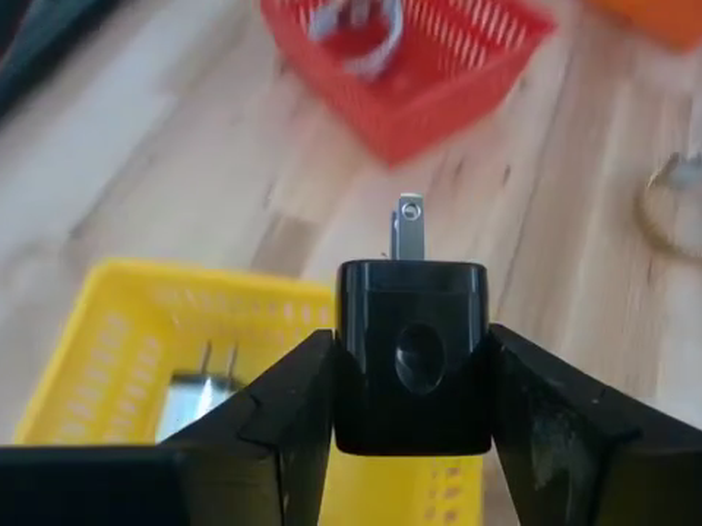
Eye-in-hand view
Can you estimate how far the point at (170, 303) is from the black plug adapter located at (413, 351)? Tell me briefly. Somewhere around 137 mm.
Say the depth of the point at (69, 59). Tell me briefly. Maybe 335 mm.
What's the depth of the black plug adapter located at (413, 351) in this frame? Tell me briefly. I'd estimate 92 mm.
